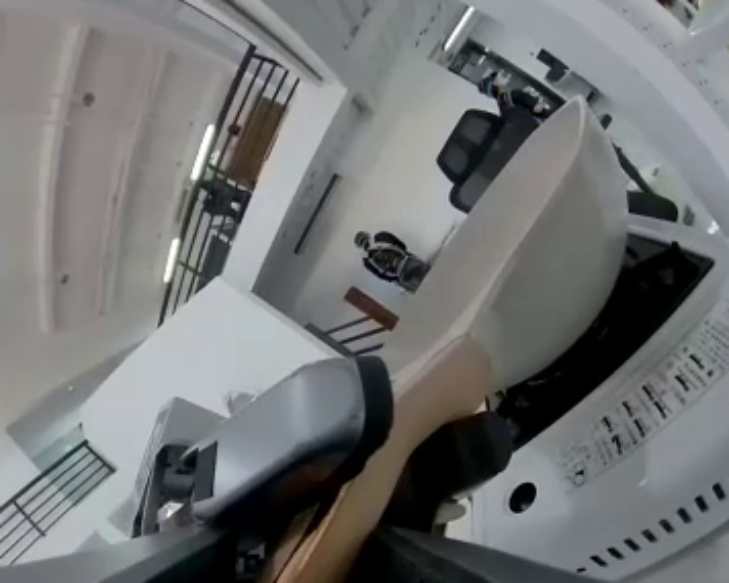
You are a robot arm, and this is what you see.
1. Does pixel (201, 271) sit beyond the 10m mark from the camera? (Y/N)
N
2. depth from camera for pixel (287, 127)
Measure in m. Digits only.
3.20
3. Range to pixel (205, 191)? Measure in m. Digits only.
3.82
4. I need to know if pixel (66, 140) is closer than 7.2m to the camera. (Y/N)
Y
5. How much larger is the depth of pixel (287, 266) than that of pixel (287, 97)? Measure in m. Digits only.
1.38
6. Kindly provide the distance between pixel (287, 127) and pixel (287, 266). Measure in m. Digits only.
2.06
7. Estimate the distance that separates pixel (205, 191) and pixel (181, 330). Measure in m. Digits only.
2.34
